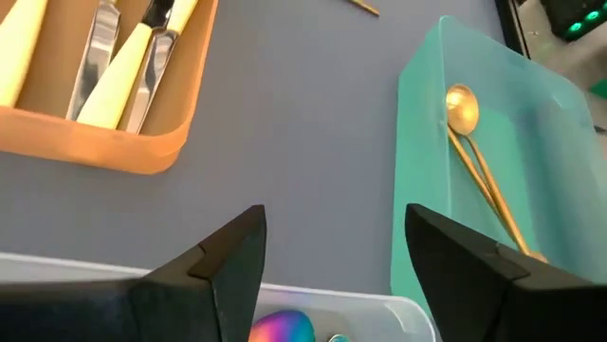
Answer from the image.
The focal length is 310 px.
[request] If the image were spun a whole turn in its own plane, would the yellow-handled knife near (x=22, y=23) lie to the left or right of the gold spoon near (x=462, y=104)?
[reply] Left
[request] If grasping right here misses the gold spoon near (x=462, y=104), was the gripper too far to the right or left in the camera view?
[reply] Left
[request] Turned upside down by a half turn, would the image show the orange tray near (x=39, y=134) in its right half?
[reply] Yes
[request] Suppose the gold spoon near (x=462, y=104) and the yellow-handled knife near (x=22, y=23) were shifted, keeping their distances from the camera, so it looked straight through both. Which would be in front, the yellow-handled knife near (x=22, y=23) or the gold spoon near (x=462, y=104)?
[reply] The yellow-handled knife
